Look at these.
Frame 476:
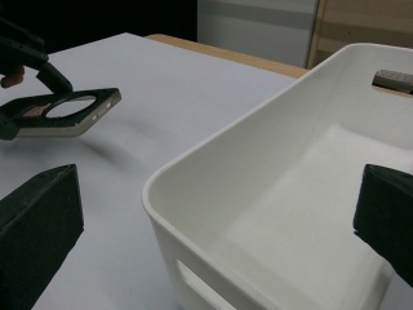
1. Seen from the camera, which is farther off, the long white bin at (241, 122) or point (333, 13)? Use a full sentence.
Comparing the long white bin at (241, 122) with point (333, 13), the object at greater depth is point (333, 13).
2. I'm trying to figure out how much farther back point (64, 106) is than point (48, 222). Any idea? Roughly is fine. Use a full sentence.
The distance from the camera to point (64, 106) exceeds that to point (48, 222) by 23 centimetres.
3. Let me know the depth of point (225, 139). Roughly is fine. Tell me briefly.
The picture puts point (225, 139) at a depth of 17 centimetres.
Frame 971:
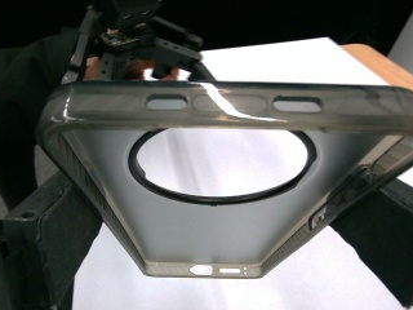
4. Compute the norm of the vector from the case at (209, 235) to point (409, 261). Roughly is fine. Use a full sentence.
Going straight from the case at (209, 235) to point (409, 261) covers 6 centimetres.
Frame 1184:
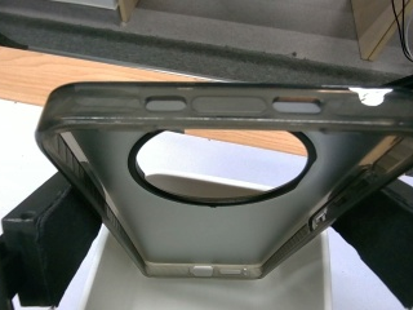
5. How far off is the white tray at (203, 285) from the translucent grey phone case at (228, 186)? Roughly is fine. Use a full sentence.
The Euclidean distance from the translucent grey phone case at (228, 186) to the white tray at (203, 285) measures 9 centimetres.
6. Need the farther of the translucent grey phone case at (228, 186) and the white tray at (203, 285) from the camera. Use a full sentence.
From the camera's viewpoint, the farther of the translucent grey phone case at (228, 186) and the white tray at (203, 285) is the white tray.
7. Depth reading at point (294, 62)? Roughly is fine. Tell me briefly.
The range from the camera to point (294, 62) is 133 centimetres.
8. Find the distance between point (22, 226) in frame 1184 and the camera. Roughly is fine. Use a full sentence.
Along the camera's viewing axis, point (22, 226) in frame 1184 is 6 centimetres out.
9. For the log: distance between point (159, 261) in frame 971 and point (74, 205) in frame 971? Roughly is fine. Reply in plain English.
Straight-line distance, point (159, 261) in frame 971 to point (74, 205) in frame 971: 10 centimetres.
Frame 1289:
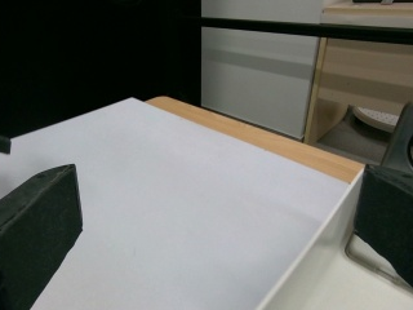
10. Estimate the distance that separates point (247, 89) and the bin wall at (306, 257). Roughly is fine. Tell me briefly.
Point (247, 89) and the bin wall at (306, 257) are 159 centimetres apart.
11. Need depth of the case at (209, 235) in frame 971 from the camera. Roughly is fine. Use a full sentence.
As far as I can tell, the case at (209, 235) in frame 971 is 11 centimetres from the camera.
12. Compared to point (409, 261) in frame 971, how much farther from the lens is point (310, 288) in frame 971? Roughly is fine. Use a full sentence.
Seen from the camera, point (310, 288) in frame 971 lies further off than point (409, 261) in frame 971 by about 18 centimetres.
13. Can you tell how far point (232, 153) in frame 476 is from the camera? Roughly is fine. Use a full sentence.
Looking through the camera, point (232, 153) in frame 476 is about 18 centimetres away.
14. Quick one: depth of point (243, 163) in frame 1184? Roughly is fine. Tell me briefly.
The depth at point (243, 163) in frame 1184 is 26 centimetres.
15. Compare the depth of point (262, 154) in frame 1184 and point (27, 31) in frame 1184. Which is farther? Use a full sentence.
When point (262, 154) in frame 1184 and point (27, 31) in frame 1184 are compared by camera distance, the farther is point (27, 31) in frame 1184.
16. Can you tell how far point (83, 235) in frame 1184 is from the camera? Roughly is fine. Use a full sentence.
From where the picture was taken, point (83, 235) in frame 1184 is about 8 centimetres away.
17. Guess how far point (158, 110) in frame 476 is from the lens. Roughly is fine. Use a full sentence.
The camera sees point (158, 110) in frame 476 at a depth of 38 centimetres.
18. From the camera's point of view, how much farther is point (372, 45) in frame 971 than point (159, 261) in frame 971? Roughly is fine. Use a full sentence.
The range offset of point (372, 45) in frame 971 beyond point (159, 261) in frame 971 is 131 centimetres.
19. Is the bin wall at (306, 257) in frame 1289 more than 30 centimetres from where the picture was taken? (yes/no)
No
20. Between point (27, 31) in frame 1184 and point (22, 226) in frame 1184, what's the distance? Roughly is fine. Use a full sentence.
Going straight from point (27, 31) in frame 1184 to point (22, 226) in frame 1184 covers 167 centimetres.
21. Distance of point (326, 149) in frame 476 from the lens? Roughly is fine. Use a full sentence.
Along the camera's viewing axis, point (326, 149) in frame 476 is 30 centimetres out.
